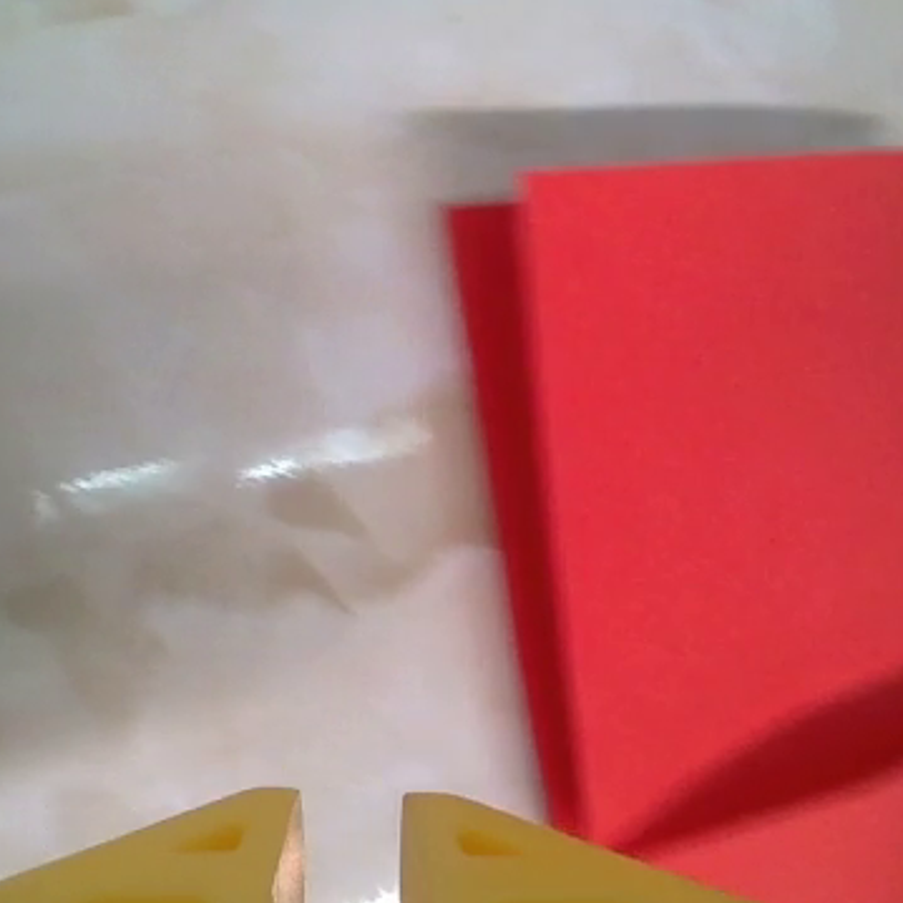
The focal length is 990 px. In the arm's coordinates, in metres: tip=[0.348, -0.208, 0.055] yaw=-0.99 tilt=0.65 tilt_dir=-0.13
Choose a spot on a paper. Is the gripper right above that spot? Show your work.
Paper: pixel (740, 496)
Where the gripper would land: (209, 736)
Offset right in the picture ~ 0.085 m
Offset up in the picture ~ 0.033 m
Picture right, in the arm's axes = (cos(yaw), sin(yaw)) = (cos(-0.99), sin(-0.99)) = (0.549, -0.836)
Picture up, in the arm's axes = (-sin(yaw), cos(yaw)) = (0.836, 0.549)
Move = offset right * picture right + offset up * picture up = 0.085 * (0.549, -0.836) + 0.033 * (0.836, 0.549) = (0.074, -0.053) m
Goal = tip + move = (0.348, -0.208) + (0.074, -0.053) = (0.422, -0.261) m
Length of the move = sqrt(0.074**2 + (-0.053)**2) = 0.091 m
Lined up (within 0.02 m)? 0.091 >= 0.02, so no
